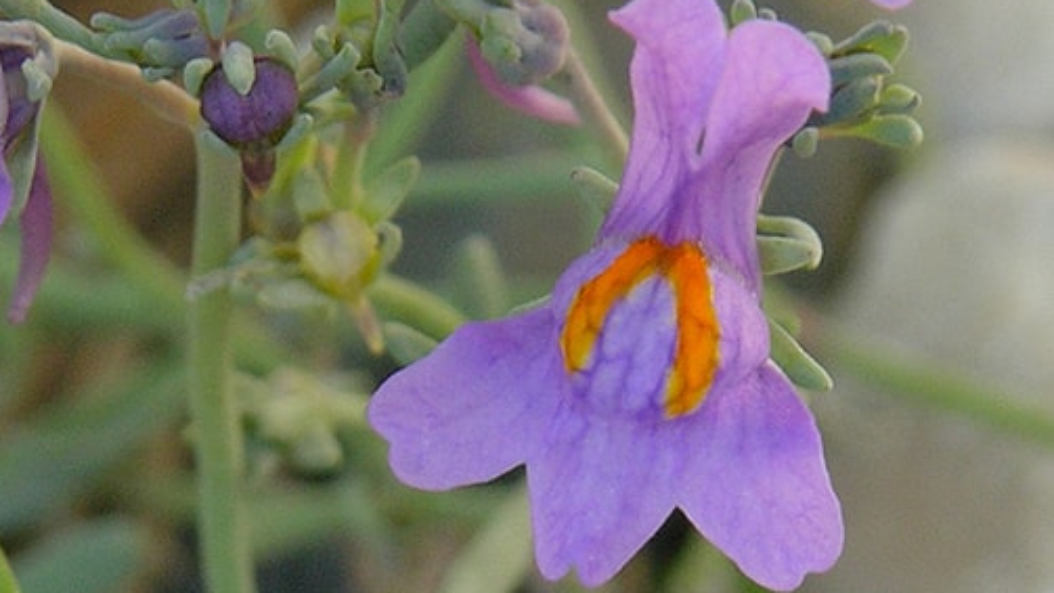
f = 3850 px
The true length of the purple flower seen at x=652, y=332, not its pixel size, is 1.9 cm.
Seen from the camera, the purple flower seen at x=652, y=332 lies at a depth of 12.5 cm.
